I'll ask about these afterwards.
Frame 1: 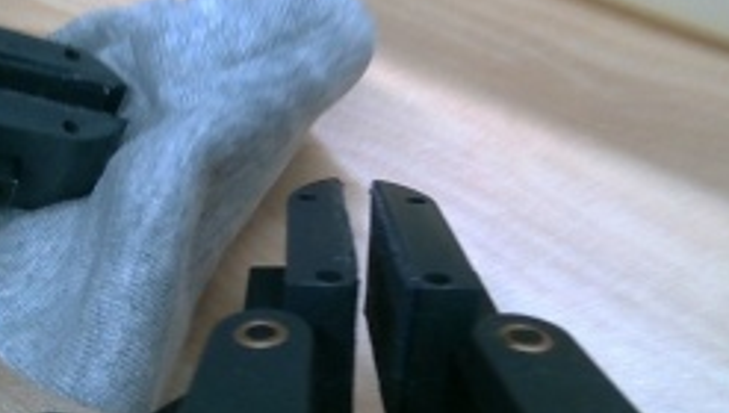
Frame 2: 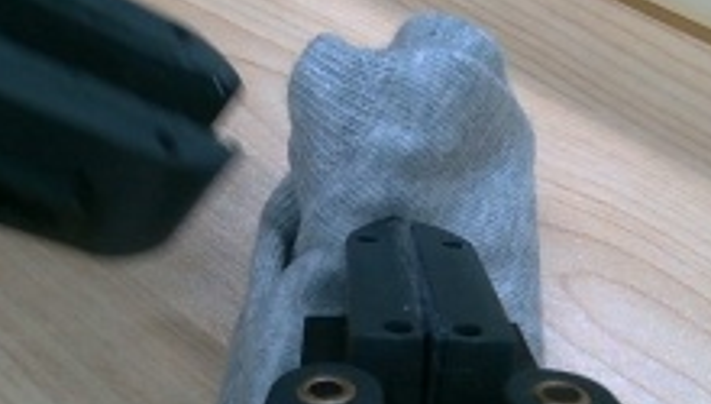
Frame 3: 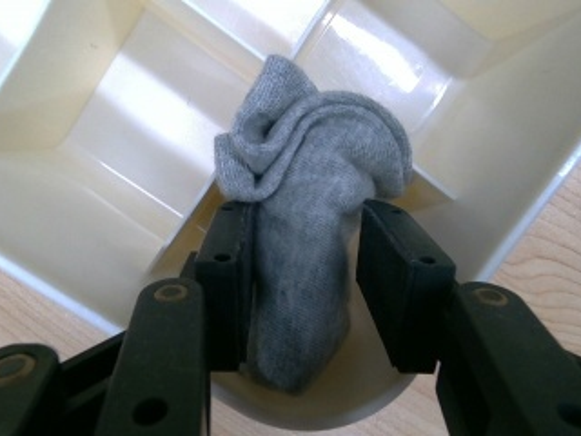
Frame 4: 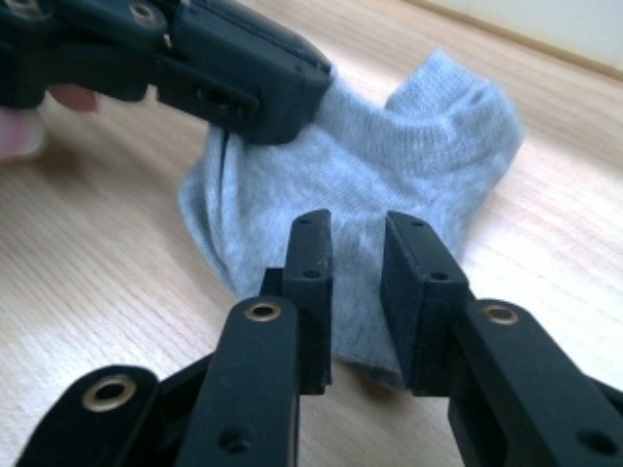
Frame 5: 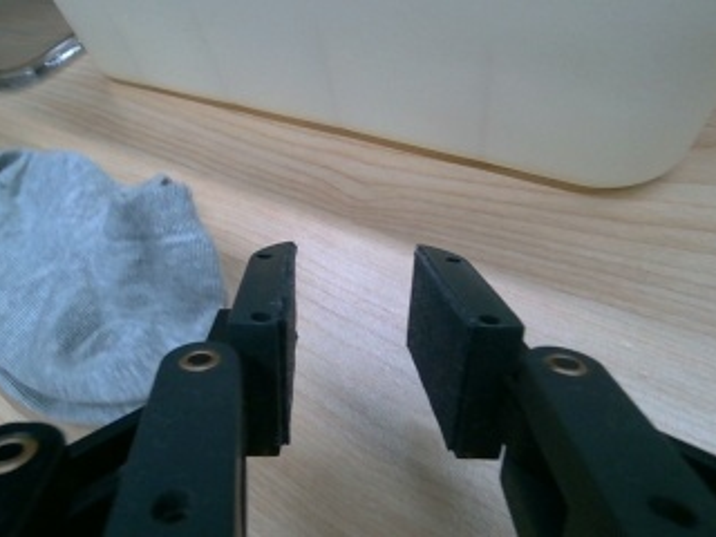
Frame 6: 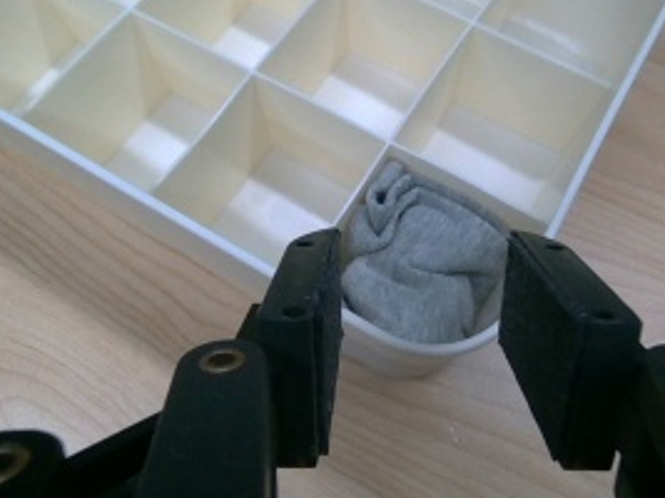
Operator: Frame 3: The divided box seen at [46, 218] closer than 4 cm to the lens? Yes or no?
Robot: no
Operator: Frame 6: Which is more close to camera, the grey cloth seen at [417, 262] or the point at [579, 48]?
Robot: The closer one is the grey cloth seen at [417, 262].
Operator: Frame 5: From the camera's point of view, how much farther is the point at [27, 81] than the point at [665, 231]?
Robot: 11.4 cm farther.
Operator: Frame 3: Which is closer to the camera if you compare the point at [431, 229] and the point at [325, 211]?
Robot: It's the point at [325, 211].
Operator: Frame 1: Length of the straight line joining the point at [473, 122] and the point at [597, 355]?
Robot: They're about 5.8 cm apart.
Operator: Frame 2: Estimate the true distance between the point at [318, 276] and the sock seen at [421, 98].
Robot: Roughly 2.5 cm in a straight line.
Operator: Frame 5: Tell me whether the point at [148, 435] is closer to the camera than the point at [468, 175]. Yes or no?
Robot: yes
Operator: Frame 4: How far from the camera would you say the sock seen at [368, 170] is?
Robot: I'd say 10.1 cm.
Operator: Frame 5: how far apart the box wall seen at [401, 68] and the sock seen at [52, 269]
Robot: About 13.5 cm.
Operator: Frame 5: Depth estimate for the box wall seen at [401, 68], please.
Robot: Looks like 15.6 cm.
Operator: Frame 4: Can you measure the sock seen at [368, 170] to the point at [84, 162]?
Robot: The distance is about 10.8 cm.
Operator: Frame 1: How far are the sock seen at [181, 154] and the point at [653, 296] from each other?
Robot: Somewhere around 9.7 cm.
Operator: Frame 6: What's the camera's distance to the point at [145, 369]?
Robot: Somewhere near 21.0 cm.
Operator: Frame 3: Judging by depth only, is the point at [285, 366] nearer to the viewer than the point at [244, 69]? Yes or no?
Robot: yes
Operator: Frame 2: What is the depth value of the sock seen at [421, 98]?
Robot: It's roughly 8.7 cm from the lens.
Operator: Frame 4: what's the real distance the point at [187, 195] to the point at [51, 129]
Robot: Around 8.8 cm.
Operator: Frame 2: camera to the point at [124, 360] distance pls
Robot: It's roughly 12.3 cm from the lens.
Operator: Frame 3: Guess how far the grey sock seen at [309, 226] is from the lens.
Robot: Estimated at 8.4 cm.
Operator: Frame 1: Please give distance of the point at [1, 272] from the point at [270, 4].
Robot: 6.8 cm or so.
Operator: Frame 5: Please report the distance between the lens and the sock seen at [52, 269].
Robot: It's roughly 15.9 cm from the lens.
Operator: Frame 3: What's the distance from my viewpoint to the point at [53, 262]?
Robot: 8.3 cm.
